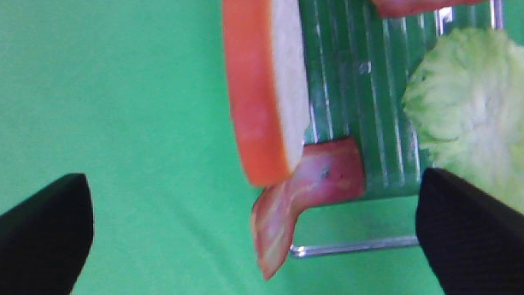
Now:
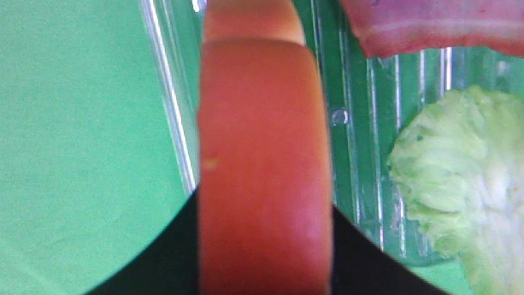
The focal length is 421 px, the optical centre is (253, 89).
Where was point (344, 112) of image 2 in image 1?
[368, 63]
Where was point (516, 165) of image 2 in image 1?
[488, 80]
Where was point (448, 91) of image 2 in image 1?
[441, 42]
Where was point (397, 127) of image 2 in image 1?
[408, 75]
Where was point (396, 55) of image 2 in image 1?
[403, 18]
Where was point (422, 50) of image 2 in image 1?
[421, 15]
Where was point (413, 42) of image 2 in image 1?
[414, 6]
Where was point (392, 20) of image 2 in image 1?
out of view
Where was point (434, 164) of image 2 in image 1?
[436, 100]
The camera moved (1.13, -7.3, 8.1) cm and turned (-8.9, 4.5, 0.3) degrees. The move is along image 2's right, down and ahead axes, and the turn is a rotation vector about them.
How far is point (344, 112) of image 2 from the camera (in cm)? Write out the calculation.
In image 1: (368, 63)
Lens distortion: small
Corrected for the turn = (368, 63) rotated by (8.9, -4.5, -0.3) degrees = (335, -3)
Shift in y = -3 - 112 = -115 px
Pixels from centre = -3 - 89 = -92 px
Depth = (focal length · move down - pixels from centre · move ahead) / shift = (421 · (-7.3) - (-92) · 8.1) / (-115) = (-3073.3 - (-745.2)) / (-115) = -2328.1 / (-115) = 20.2 cm
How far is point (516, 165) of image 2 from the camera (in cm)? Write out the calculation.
In image 1: (488, 80)
Lens distortion: small
Corrected for the turn = (488, 80) rotated by (8.9, -4.5, -0.3) degrees = (449, 14)
Shift in y = 14 - 165 = -151 px
Pixels from centre = 14 - 89 = -75 px
Depth = (focal length · move down - pixels from centre · move ahead) / shift = (421 · (-7.3) - (-75) · 8.1) / (-151) = (-3073.3 - (-607.5)) / (-151) = -2465.8 / (-151) = 16.3 cm
